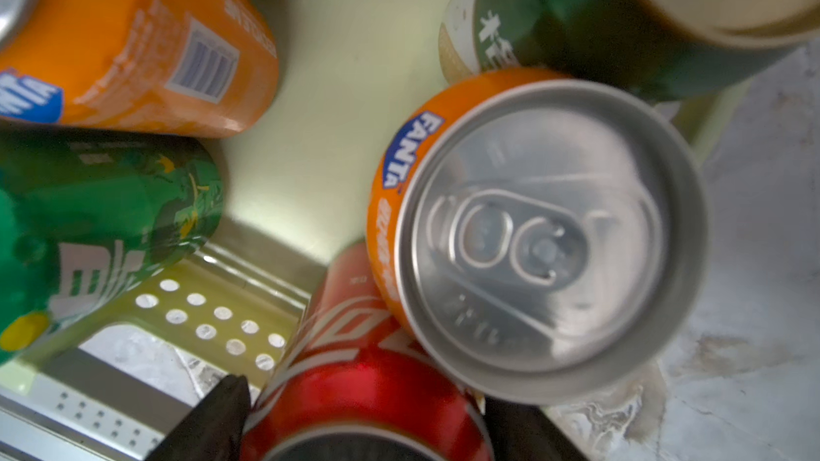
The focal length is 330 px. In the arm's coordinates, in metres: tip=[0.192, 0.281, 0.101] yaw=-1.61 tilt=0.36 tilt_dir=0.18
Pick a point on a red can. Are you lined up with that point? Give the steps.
Red can: at (350, 369)
Spot straight below the gripper: (368, 391)
Error right in the picture ≈ -0.003 m
Error up in the picture ≈ 0.016 m
Picture right, in the arm's axes = (cos(yaw), sin(yaw)) = (cos(-1.61), sin(-1.61)) = (-0.039, -0.999)
Picture up, in the arm's axes = (-sin(yaw), cos(yaw)) = (0.999, -0.039)
Move = error right × picture right + error up × picture up = -0.003 × (-0.039, -0.999) + 0.016 × (0.999, -0.039) = (0.016, 0.002) m
New position = tip + move = (0.192, 0.281) + (0.016, 0.002) = (0.208, 0.283) m
Distance to move = √(0.016² + 0.002²) = 0.016 m
Lined up (within 0.02 m)? 0.016 < 0.02, so yes
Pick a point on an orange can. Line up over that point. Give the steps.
Orange can: at (544, 236)
Spot straight below the gripper: (368, 391)
Error right in the picture ≈ 0.034 m
Error up in the picture ≈ 0.048 m
Picture right, in the arm's axes = (cos(yaw), sin(yaw)) = (cos(-1.61), sin(-1.61)) = (-0.039, -0.999)
Picture up, in the arm's axes = (-sin(yaw), cos(yaw)) = (0.999, -0.039)
Move = error right × picture right + error up × picture up = 0.034 × (-0.039, -0.999) + 0.048 × (0.999, -0.039) = (0.047, -0.036) m
New position = tip + move = (0.192, 0.281) + (0.047, -0.036) = (0.239, 0.245) m
Distance to move = √(0.047² + (-0.036)²) = 0.059 m
Lined up already (within 0.02 m)? 0.059 ≥ 0.02, so no
